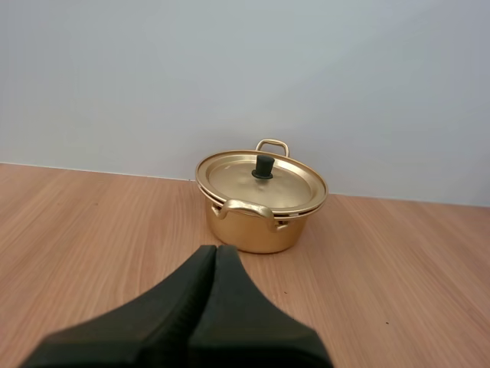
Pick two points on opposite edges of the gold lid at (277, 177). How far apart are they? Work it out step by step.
Actual size ≈ 16.9 cm
Edge pixels: (202, 161), (327, 188)
Size in pixels = √((327 - 202)² + (188 - 161)²) = 128 px
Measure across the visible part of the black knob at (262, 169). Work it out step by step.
Actual size ≈ 2.9 cm
Edge pixels: (262, 179), (264, 156)
Size in pixels = √((264 - 262)² + (179 - 156)²) = 23 px
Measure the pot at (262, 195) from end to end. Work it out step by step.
Actual size ≈ 16.2 cm
Edge pixels: (206, 215), (322, 180)
Size in pixels = √((322 - 206)² + (215 - 180)²) = 121 px
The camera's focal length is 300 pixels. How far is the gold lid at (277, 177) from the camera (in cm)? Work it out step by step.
Depth = focal length · actual size / size in pixels = 300 · 16.9 / 128 = 39.6 cm
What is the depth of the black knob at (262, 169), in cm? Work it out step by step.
Depth = focal length · actual size / size in pixels = 300 · 2.9 / 23 = 37.8 cm
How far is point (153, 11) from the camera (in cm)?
38.4
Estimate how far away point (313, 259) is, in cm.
36.9
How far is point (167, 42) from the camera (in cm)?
40.4
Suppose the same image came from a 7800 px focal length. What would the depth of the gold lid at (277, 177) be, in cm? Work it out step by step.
Depth = focal length · actual size / size in pixels = 7800 · 16.9 / 128 = 1029.8 cm
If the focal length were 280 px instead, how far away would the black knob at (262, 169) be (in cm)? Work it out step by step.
Depth = focal length · actual size / size in pixels = 280 · 2.9 / 23 = 35.3 cm
